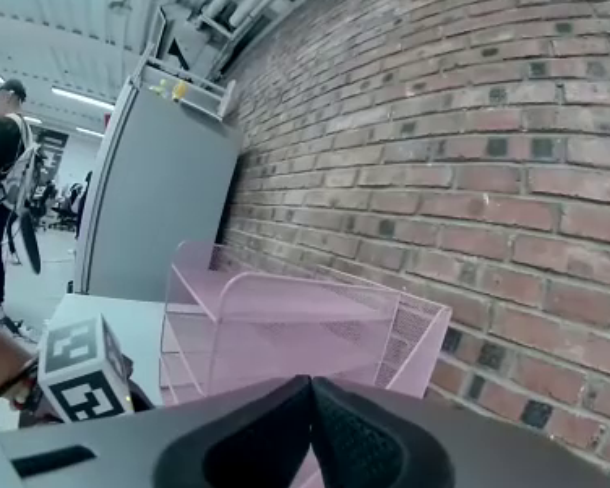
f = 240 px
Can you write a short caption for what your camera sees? Pink mesh organizer beside a brick wall
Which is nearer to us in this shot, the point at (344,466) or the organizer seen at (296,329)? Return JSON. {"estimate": "point at (344,466)"}
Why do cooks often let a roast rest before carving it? Resting lets the juices settle back into the meat, so less runs out when it's cut.
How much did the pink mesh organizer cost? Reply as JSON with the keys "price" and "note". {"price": null, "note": "The price can't be told from the photo."}
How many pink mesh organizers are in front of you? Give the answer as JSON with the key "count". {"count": 1}
